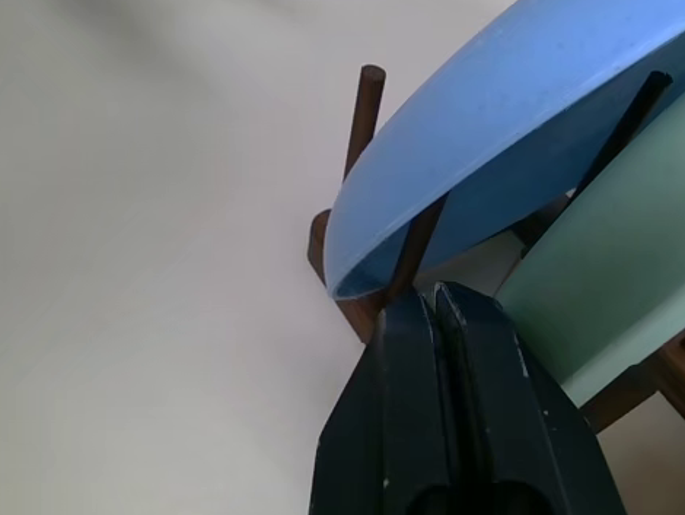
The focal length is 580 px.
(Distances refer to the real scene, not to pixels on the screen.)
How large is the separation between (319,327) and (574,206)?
0.153 m

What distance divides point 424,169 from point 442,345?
0.030 metres

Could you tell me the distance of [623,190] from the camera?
0.250 feet

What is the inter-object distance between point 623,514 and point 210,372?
0.556ft

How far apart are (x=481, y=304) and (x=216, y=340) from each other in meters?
0.153

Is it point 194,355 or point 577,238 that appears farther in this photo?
point 194,355

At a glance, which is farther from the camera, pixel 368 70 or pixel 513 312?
pixel 368 70

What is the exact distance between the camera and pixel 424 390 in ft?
0.217

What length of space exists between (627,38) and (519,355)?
44 mm

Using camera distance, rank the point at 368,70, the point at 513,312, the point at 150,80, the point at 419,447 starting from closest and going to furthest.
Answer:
the point at 419,447, the point at 513,312, the point at 368,70, the point at 150,80

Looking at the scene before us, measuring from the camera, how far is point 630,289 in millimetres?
73

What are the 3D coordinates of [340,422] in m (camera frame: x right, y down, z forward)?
(0.000, 0.019, 0.067)

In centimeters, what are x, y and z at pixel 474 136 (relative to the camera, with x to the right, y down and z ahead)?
(2.0, -1.8, 8.6)

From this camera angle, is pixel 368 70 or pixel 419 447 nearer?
pixel 419 447

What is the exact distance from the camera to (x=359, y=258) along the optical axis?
4.35 inches

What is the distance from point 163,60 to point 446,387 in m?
0.271

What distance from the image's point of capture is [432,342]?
0.075 meters

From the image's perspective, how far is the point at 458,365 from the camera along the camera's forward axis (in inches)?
2.80

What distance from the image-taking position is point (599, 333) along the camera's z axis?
0.249 feet

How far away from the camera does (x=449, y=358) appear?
0.075m

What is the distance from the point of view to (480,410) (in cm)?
6.2

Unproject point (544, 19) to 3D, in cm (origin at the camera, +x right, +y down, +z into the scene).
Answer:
(3.0, -3.5, 8.3)

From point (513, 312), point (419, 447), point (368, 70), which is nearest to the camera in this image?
point (419, 447)
